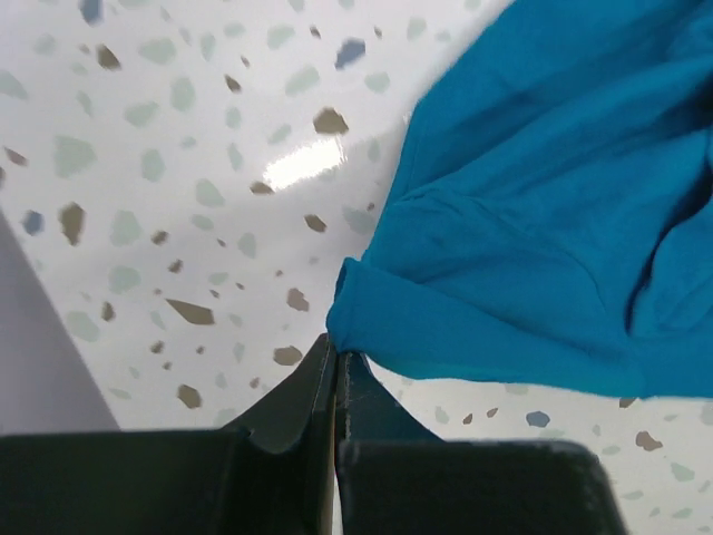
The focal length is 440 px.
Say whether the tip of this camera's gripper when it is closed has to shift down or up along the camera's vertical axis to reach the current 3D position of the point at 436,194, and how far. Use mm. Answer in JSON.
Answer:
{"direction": "up", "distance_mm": 67}

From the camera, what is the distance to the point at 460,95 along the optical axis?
0.779ft

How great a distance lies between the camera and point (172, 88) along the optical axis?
0.809ft

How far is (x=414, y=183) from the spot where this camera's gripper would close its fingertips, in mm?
131

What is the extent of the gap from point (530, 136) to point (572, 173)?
33 mm

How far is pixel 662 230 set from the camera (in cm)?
24.8

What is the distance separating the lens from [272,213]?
0.860ft

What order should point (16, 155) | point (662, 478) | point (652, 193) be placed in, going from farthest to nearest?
point (662, 478) → point (16, 155) → point (652, 193)

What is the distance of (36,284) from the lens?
27.9cm

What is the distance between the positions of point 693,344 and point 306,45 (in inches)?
11.40

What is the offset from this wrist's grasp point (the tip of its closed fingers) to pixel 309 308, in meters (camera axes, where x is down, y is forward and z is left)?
(-0.001, 0.128, 0.026)

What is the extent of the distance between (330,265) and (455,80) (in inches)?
5.01

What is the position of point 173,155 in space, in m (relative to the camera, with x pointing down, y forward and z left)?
(-0.068, 0.256, 0.113)

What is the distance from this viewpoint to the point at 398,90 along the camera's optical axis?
0.243 m

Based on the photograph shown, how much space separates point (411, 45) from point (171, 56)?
0.135m

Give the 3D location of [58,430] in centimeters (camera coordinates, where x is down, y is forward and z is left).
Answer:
(10.7, 28.7, 20.4)

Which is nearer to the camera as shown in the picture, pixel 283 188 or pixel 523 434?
pixel 283 188

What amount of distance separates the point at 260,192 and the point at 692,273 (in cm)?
25.6

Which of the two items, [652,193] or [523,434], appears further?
[523,434]

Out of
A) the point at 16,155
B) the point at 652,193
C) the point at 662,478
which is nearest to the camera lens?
the point at 652,193

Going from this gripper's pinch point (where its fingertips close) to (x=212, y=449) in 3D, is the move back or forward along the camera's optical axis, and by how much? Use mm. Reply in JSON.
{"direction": "back", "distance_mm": 115}

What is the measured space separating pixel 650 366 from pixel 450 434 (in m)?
0.133

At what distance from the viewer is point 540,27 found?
22.8cm

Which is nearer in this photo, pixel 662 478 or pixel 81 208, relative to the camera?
pixel 81 208

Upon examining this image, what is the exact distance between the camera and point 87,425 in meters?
0.300

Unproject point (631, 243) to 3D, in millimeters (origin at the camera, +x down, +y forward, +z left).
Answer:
(-16, 250, -155)

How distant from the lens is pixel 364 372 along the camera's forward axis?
0.347 ft
